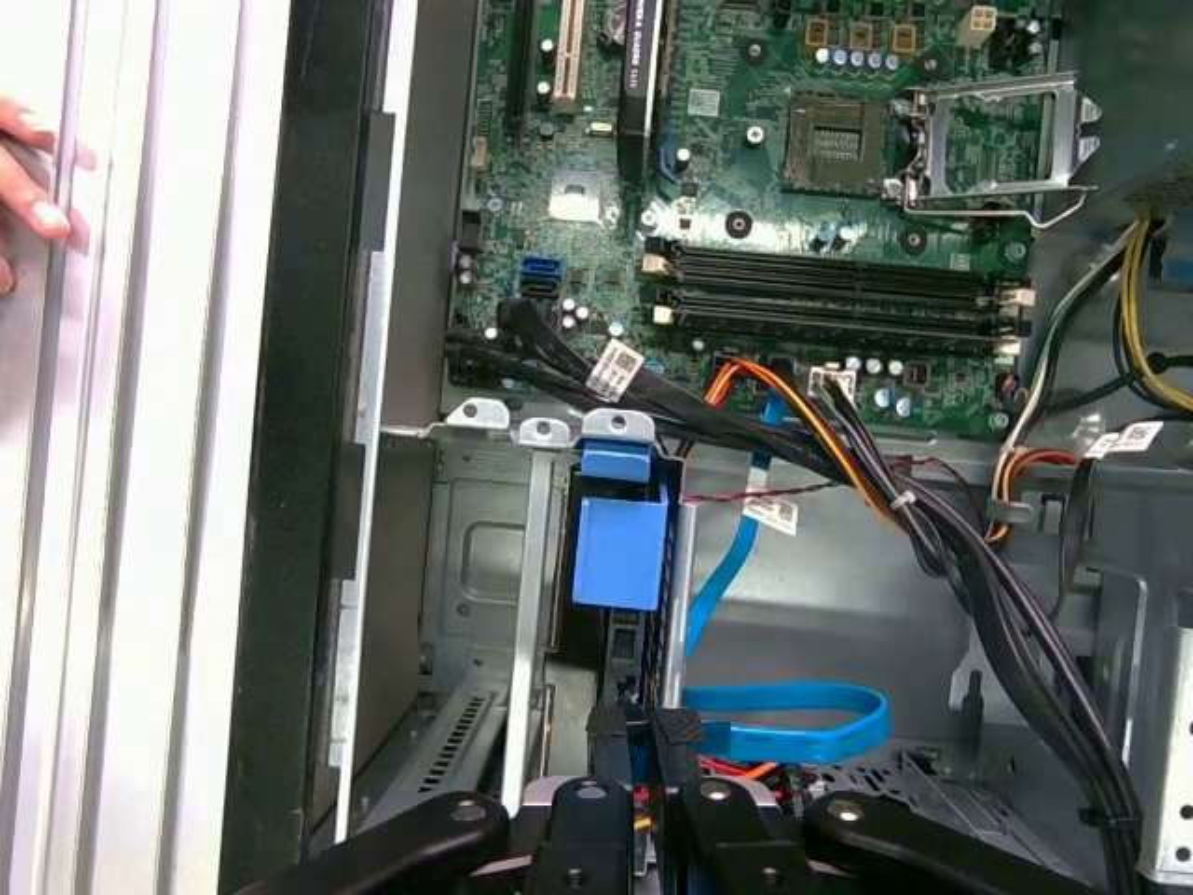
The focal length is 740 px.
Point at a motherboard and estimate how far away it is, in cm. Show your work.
Pixel: (694, 172)
Opposite edges: (466, 168), (1030, 222)
Size in the image = sqrt((1030 - 466)**2 + (222 - 168)**2) = 567 px
True size ~ 24.4 cm
Depth = focal length * true size / size in the image = 740 * 24.4 / 567 = 31.8 cm
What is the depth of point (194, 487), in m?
0.350
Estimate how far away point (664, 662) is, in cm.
19.3
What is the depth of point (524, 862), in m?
0.102
